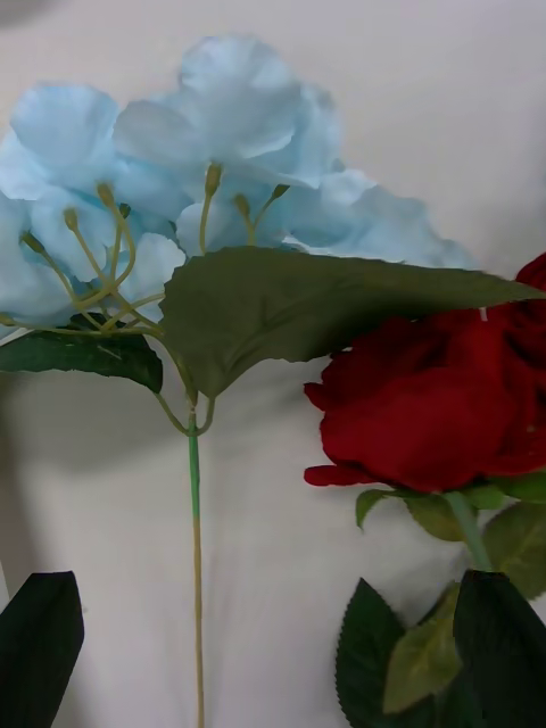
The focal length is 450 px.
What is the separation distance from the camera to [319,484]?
20.3cm

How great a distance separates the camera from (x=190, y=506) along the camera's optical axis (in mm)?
205

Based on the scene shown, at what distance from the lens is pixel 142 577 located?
202 mm

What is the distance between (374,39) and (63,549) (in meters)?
0.29

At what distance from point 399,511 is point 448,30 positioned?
240 millimetres

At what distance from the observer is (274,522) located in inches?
8.12

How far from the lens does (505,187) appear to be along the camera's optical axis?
219 mm

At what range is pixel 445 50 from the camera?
0.22 m

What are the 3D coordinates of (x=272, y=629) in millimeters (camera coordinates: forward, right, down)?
(204, 1, 122)

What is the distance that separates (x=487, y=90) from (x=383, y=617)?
261mm

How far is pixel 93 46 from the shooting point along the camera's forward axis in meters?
0.21

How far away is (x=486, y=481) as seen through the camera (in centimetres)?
19.4

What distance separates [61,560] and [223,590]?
2.95 inches

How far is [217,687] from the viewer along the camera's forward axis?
0.20m

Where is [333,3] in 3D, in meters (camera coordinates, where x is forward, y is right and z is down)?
(0.220, 0.032, -0.180)

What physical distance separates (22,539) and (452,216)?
0.831ft

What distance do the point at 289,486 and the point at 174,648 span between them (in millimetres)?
90

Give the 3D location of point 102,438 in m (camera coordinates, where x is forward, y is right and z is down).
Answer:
(0.205, -0.077, 0.034)
